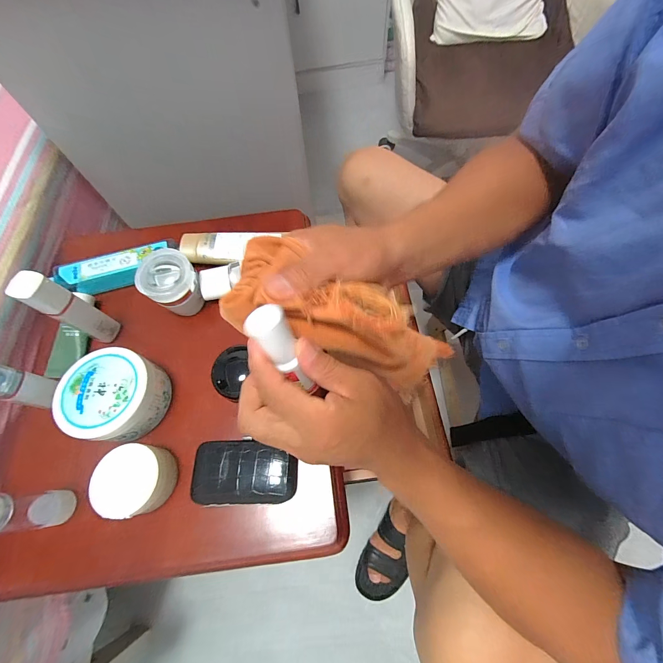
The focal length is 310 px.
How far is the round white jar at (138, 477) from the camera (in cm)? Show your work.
Edge pixels: (89, 481), (177, 481)
Actual size: about 9.0 cm
Size in the image = 177 - 89 = 88 px
Depth = focal length * actual size / size in the image = 310 * 9.0 / 88 = 31.7 cm
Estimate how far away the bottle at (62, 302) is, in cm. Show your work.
Edge pixels: (11, 278), (118, 334)
Actual size: about 13.9 cm
Size in the image = sqrt((118 - 11)^2 + (334 - 278)^2) = 121 px
Depth = focal length * actual size / size in the image = 310 * 13.9 / 121 = 35.6 cm
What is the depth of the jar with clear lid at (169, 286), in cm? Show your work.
Edge pixels: (140, 263), (204, 305)
Actual size: about 9.7 cm
Size in the image = sqrt((204 - 140)^2 + (305 - 263)^2) = 77 px
Depth = focal length * actual size / size in the image = 310 * 9.7 / 77 = 39.1 cm
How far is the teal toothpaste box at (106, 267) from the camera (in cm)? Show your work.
Edge pixels: (52, 277), (176, 247)
Actual size: about 17.6 cm
Size in the image = sqrt((176 - 52)^2 + (277 - 247)^2) = 128 px
Depth = focal length * actual size / size in the image = 310 * 17.6 / 128 = 42.6 cm
